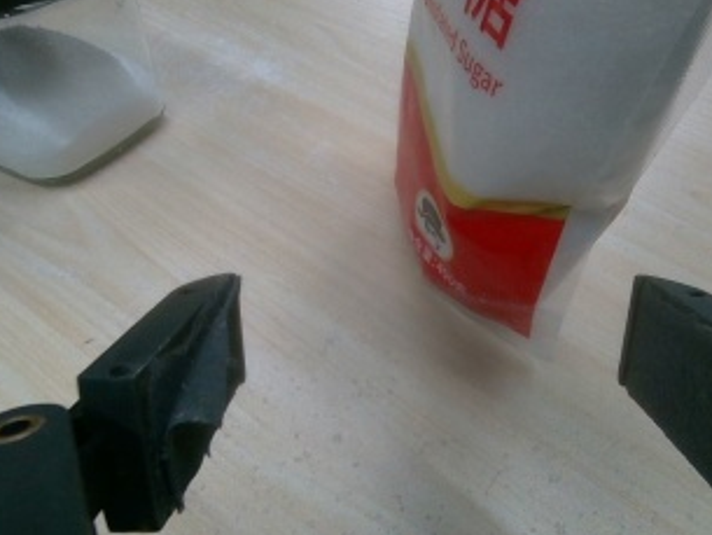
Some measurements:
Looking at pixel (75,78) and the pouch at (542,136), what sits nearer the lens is the pouch at (542,136).
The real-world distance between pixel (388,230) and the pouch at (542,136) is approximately 10.1 centimeters.
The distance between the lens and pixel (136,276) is 18.6 centimeters.
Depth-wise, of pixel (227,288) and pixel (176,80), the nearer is pixel (227,288).
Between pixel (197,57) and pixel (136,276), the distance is 15.7 centimeters.
